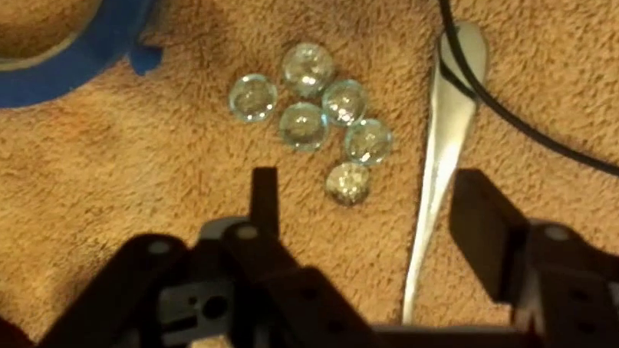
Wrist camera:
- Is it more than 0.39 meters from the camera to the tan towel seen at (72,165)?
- Nope.
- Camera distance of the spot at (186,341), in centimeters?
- 12.0 centimeters or so.
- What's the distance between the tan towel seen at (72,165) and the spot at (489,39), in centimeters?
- Roughly 17.0 centimeters.
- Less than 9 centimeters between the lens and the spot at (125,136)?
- Nope.
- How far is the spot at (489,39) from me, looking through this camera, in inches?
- Roughly 8.7 inches.
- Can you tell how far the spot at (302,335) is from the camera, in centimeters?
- 8.7 centimeters from the camera.
